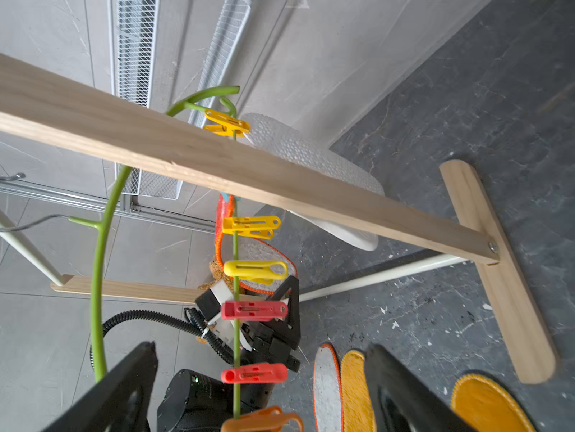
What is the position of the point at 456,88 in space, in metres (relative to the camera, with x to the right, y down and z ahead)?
(0.225, -0.160, 0.351)

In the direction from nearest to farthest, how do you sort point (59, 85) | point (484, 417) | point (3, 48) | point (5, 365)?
point (59, 85) → point (484, 417) → point (3, 48) → point (5, 365)

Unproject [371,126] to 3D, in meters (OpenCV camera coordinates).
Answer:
(0.151, -0.155, 0.468)

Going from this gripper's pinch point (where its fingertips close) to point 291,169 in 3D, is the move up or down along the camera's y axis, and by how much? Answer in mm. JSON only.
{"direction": "up", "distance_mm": 78}

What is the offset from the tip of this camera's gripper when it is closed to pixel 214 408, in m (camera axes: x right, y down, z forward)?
(-0.075, 0.151, 0.170)

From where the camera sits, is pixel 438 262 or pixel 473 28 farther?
pixel 473 28

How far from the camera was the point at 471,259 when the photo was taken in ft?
0.844

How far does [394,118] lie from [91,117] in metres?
0.436

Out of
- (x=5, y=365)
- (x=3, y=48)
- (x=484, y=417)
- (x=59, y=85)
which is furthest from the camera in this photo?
(x=5, y=365)

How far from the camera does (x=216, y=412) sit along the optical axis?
26.4cm

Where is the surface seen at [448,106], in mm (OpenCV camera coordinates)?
(217, -140, 356)

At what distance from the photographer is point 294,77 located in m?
0.438

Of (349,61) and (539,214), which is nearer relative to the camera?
(539,214)

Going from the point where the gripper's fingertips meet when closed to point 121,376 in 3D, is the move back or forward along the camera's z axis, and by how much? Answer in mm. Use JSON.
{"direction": "back", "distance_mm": 25}

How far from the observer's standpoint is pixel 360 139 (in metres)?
0.484

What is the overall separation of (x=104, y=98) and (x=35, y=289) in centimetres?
84.5

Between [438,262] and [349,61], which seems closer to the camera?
[438,262]

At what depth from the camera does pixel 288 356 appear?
30.2 cm

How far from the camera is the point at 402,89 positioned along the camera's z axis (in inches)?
16.71

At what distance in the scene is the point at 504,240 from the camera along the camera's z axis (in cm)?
27.4

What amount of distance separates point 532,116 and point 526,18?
11.2cm

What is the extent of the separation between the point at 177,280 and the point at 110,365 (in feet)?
0.932

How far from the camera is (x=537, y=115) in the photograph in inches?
10.96

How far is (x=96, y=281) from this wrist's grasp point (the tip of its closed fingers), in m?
0.147

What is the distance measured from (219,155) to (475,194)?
30.3 centimetres

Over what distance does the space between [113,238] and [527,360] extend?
956 millimetres

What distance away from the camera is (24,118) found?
0.082m
